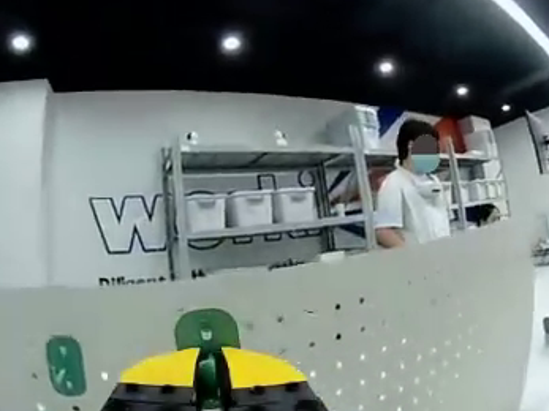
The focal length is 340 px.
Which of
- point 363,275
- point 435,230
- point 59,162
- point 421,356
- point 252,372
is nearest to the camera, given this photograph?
point 252,372

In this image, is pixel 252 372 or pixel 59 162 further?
pixel 59 162

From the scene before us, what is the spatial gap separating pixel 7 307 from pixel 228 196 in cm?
210.5

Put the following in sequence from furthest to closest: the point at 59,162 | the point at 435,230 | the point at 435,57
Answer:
the point at 435,57 > the point at 59,162 > the point at 435,230

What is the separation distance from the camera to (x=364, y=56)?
123.99 inches

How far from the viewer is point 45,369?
6.47 inches

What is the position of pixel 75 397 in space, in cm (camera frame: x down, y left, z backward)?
(13.5, 12.7, -17.0)

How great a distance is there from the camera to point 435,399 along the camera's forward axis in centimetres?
30.5

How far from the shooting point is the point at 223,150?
2250mm

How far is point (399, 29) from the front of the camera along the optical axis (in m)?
2.821

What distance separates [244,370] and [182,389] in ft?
0.062

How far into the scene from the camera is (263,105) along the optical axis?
314.9 cm

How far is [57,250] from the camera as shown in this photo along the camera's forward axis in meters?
2.144

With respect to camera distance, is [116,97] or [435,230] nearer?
[435,230]

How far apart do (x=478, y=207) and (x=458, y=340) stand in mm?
4217

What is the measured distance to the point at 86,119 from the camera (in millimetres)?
2388

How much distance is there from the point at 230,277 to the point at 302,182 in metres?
2.972

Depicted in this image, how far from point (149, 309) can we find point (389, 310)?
0.208m

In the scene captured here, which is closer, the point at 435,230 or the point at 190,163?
the point at 435,230

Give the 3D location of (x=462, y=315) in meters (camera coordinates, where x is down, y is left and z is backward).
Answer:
(0.127, -0.227, -0.334)

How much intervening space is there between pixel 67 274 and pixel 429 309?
8.373 feet

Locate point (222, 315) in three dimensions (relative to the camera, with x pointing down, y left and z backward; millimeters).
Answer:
(43, 19, -125)

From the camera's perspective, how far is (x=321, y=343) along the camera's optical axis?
25.1cm
